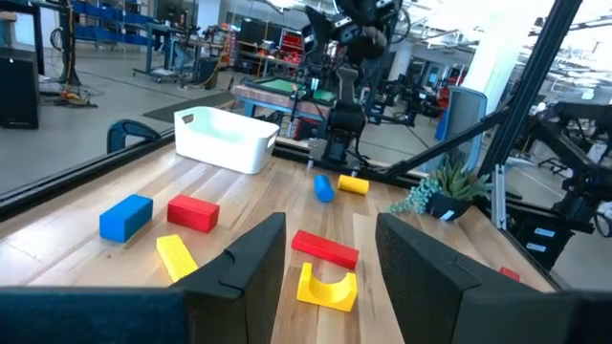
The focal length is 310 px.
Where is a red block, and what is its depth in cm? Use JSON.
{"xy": [311, 244], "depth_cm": 41.9}
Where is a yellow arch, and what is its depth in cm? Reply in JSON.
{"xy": [335, 295], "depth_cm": 34.2}
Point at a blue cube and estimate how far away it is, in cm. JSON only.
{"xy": [128, 215], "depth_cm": 36.1}
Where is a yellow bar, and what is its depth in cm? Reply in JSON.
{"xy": [177, 258], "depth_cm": 33.5}
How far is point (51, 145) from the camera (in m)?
2.450
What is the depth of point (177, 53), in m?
4.399
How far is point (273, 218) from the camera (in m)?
0.100
